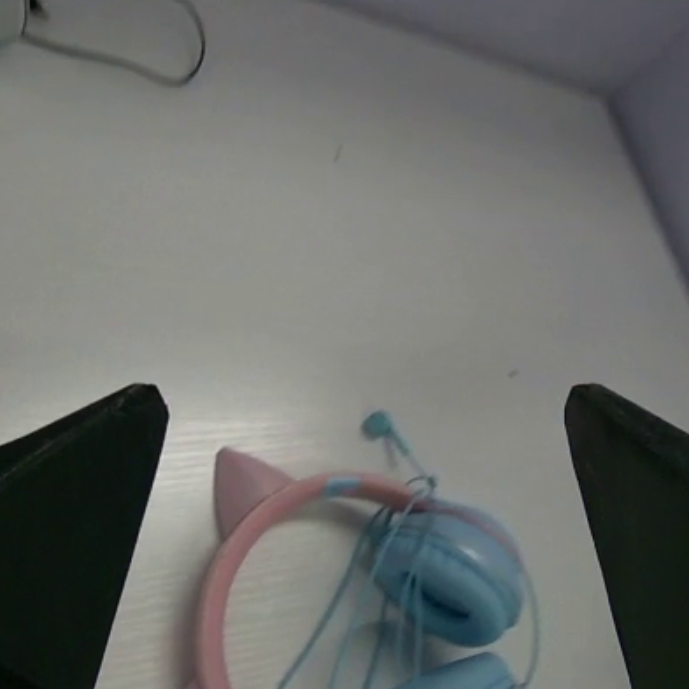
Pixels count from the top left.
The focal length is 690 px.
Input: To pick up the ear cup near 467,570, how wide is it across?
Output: about 8.4 centimetres
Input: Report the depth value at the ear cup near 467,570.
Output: about 37.5 centimetres
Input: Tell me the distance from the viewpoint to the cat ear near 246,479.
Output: about 40.0 centimetres
